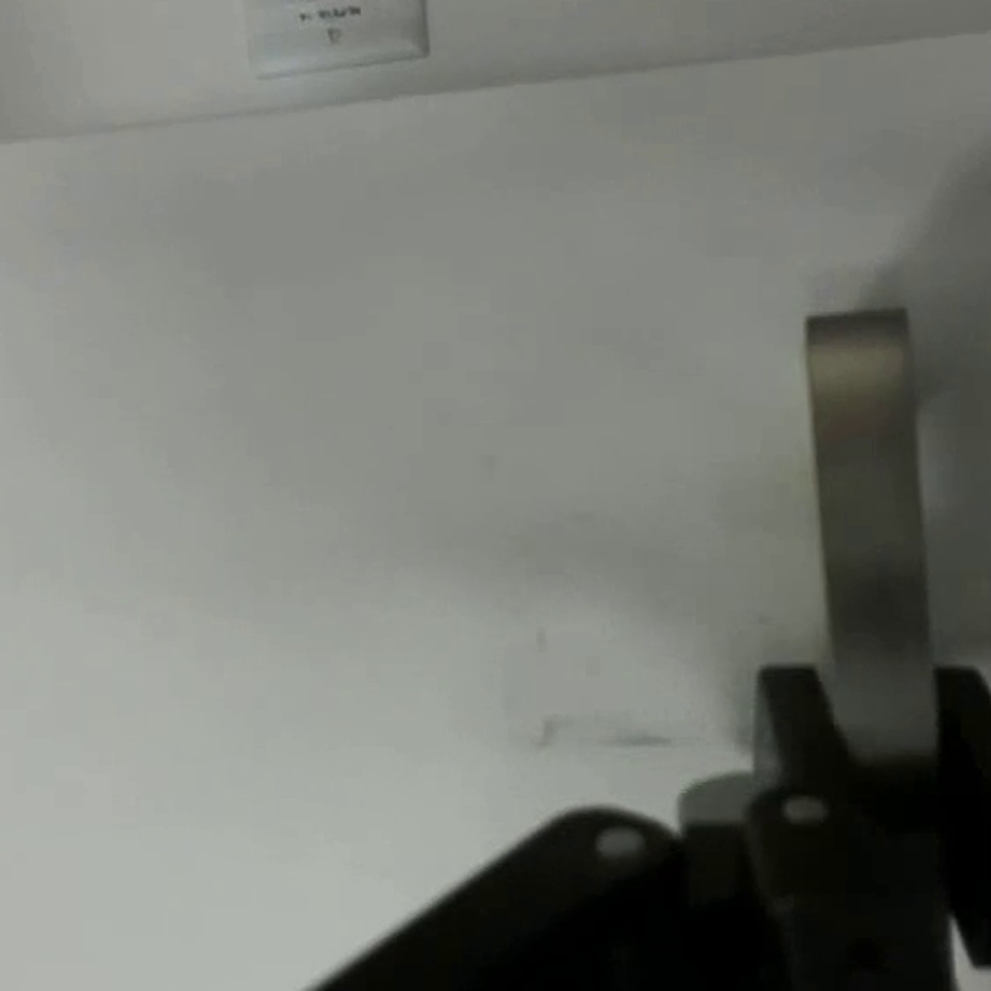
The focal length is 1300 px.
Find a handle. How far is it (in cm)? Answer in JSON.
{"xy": [873, 514], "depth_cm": 14.9}
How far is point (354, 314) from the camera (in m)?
0.20
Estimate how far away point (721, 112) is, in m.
0.19
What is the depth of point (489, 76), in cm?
52.6
